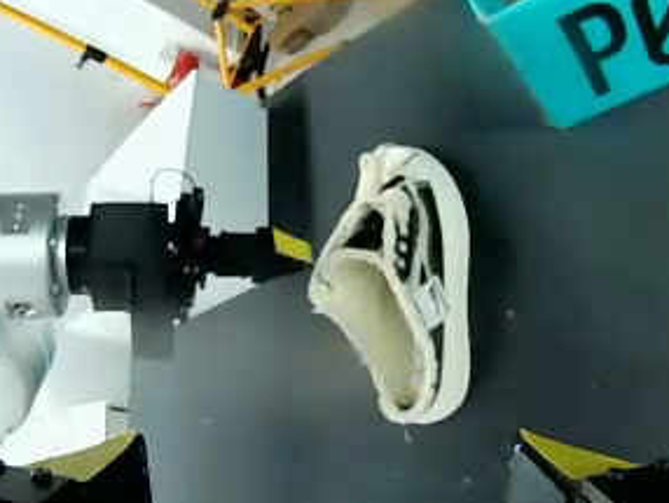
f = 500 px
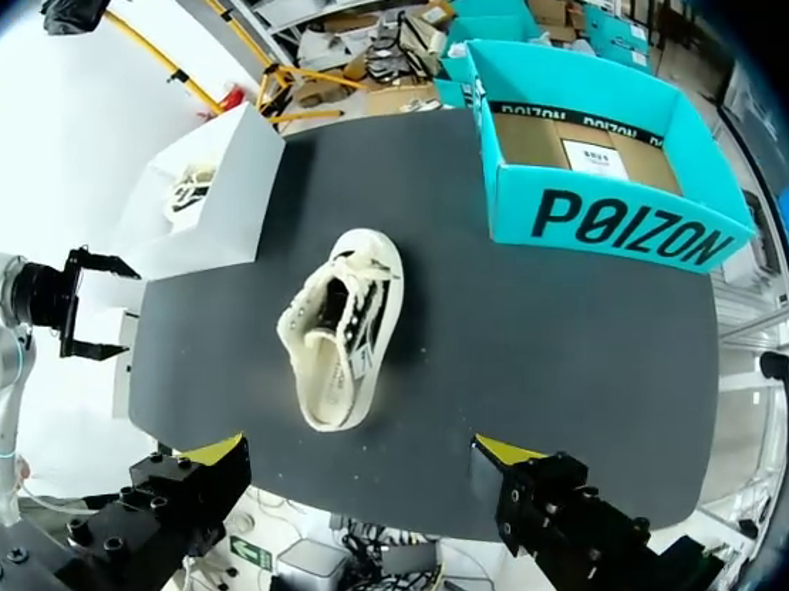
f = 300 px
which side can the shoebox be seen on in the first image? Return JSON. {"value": "right"}
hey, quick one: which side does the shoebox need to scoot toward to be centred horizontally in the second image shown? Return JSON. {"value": "right"}
